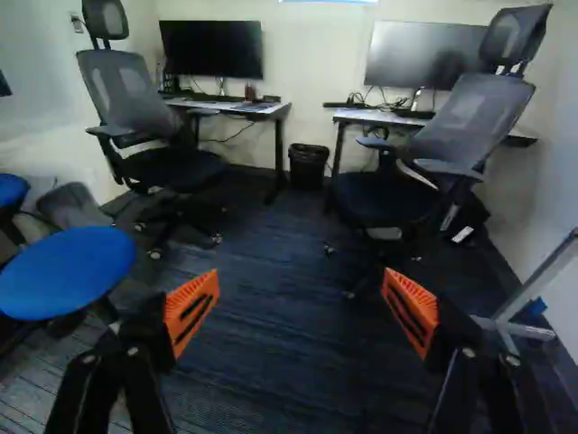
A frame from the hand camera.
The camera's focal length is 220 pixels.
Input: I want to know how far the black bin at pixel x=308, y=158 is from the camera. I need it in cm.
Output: About 200.1 cm
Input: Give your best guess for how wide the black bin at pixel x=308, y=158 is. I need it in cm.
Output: About 31.2 cm
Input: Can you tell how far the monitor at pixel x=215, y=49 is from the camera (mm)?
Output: About 1689 mm
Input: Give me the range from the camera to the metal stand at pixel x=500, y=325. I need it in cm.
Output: About 98.7 cm
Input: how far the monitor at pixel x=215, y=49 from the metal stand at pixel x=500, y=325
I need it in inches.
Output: About 100.8 in
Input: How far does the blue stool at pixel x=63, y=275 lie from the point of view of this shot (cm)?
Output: About 56.1 cm
